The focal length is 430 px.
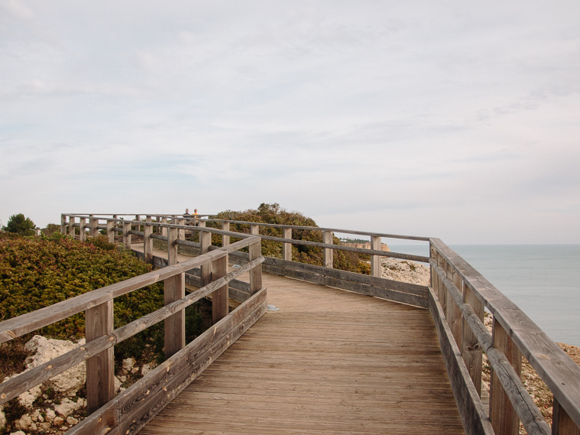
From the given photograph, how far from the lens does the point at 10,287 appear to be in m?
7.20

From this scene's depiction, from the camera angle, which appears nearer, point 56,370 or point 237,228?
point 56,370

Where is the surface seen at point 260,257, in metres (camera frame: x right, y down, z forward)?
(-0.47, 0.63, 6.81)

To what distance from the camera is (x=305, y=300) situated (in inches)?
322

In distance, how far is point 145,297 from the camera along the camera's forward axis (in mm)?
8056

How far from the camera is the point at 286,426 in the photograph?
355cm

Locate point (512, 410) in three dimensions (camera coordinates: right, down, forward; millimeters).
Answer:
(1223, 1062, 2437)

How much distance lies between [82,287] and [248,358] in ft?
13.8

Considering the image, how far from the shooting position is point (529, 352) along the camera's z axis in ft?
5.80

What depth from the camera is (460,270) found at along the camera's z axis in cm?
368

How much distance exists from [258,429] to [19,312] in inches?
209

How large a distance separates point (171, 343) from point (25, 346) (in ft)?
10.1

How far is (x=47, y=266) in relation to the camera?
8153 mm

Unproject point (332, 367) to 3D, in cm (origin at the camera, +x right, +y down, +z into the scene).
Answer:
(46, 167, 485)

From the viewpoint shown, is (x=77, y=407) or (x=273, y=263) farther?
(x=273, y=263)

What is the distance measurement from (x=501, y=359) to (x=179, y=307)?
2641 mm

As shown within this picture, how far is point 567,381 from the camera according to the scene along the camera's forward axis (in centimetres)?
152

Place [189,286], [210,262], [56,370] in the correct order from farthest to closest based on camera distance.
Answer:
[189,286]
[210,262]
[56,370]

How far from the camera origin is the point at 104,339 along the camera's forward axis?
2.93 meters

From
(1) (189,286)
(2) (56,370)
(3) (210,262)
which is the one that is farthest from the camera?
(1) (189,286)

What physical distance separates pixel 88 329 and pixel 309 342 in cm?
329

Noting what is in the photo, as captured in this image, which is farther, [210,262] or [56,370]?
[210,262]

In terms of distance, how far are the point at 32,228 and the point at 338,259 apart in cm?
1762
